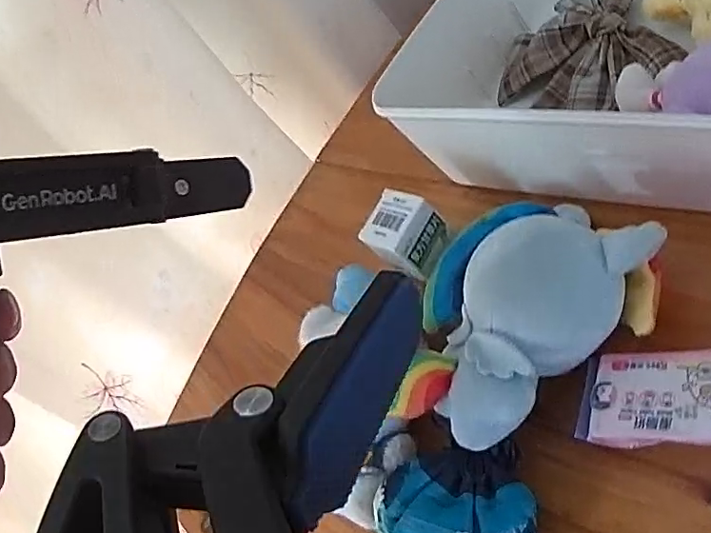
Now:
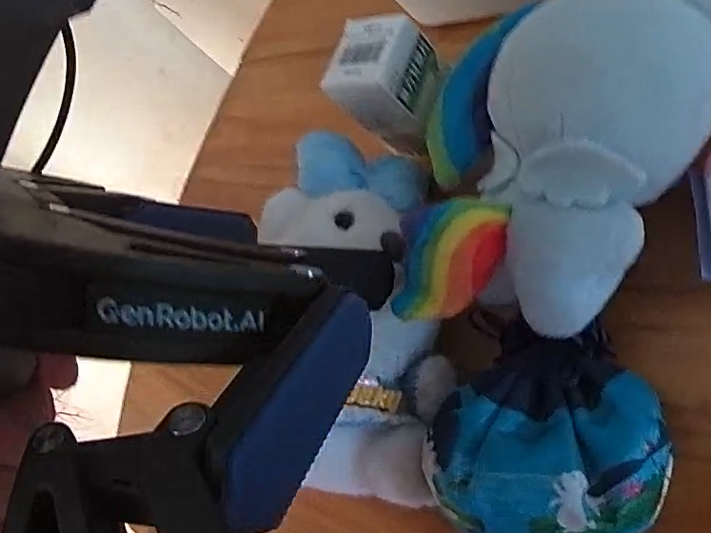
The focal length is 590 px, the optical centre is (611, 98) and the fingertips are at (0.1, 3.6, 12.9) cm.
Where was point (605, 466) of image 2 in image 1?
out of view
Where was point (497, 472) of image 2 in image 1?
[417, 518]
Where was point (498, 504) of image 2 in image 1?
out of view
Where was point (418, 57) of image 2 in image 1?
[430, 228]
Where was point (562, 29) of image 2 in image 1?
[512, 250]
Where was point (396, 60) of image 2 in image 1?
[411, 231]
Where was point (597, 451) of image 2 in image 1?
[482, 524]
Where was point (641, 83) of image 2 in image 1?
[549, 305]
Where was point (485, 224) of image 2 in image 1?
[438, 370]
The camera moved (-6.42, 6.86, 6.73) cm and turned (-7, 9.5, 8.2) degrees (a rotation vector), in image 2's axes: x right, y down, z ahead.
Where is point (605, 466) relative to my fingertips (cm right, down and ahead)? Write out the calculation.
Match in image 1: out of view, so can't triangulate
Depth by eye ≈ 14.6 cm
Right of the camera ≈ -0.2 cm
Down from the camera ≈ 10.6 cm
Offset = (right, down, depth) − fingertips = (-0.2, 10.6, 14.6) − (0.1, 3.6, 12.9) = (-0.3, 7.0, 1.7) cm
Would closing now pinch that exact spot? no
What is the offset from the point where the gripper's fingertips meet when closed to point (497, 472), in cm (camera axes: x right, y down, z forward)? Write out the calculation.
Match in image 1: (417, 518)
Lens distortion: too large to triangulate
Depth by eye ≈ 14.5 cm
Right of the camera ≈ -3.3 cm
Down from the camera ≈ 11.0 cm
Offset = (right, down, depth) − fingertips = (-3.3, 11.0, 14.5) − (0.1, 3.6, 12.9) = (-3.4, 7.4, 1.6) cm
Would closing now pinch that exact spot? no
